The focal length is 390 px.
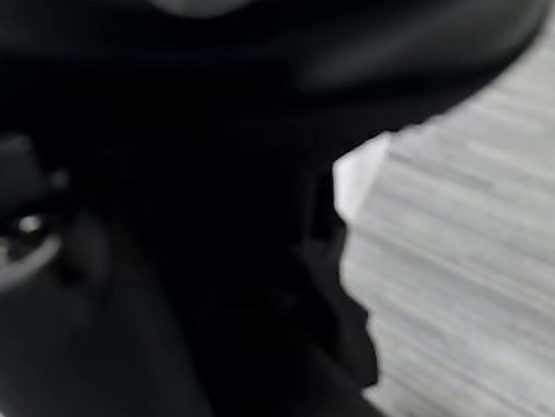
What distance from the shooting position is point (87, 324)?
0.072 metres

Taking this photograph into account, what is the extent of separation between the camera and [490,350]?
656mm

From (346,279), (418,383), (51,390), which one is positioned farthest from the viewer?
(346,279)

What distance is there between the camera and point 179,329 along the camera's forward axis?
3.80 inches

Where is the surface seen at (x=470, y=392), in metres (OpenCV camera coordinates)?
(0.289, 0.280, 0.622)

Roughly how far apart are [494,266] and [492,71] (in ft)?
2.486

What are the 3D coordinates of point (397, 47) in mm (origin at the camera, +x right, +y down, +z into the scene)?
(15, -21, 58)

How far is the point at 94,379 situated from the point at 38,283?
25 millimetres

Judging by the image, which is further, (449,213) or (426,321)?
(449,213)

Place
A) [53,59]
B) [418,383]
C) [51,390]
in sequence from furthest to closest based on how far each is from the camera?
[418,383] > [51,390] > [53,59]

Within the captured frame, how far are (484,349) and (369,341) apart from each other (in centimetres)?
60.1

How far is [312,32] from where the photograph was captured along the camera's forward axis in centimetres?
5.5

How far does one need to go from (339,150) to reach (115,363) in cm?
6.2

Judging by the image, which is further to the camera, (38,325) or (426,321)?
(426,321)

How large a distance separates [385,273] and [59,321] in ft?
2.375

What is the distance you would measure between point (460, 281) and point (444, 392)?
0.195 metres

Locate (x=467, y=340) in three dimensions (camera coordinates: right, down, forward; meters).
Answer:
(0.301, 0.213, 0.668)

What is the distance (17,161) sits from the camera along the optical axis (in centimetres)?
6.2

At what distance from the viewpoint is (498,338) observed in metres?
0.667

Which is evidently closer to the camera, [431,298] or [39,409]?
[39,409]

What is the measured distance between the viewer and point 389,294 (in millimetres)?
722

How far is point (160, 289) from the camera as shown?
0.295ft

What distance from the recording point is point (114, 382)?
0.078 metres
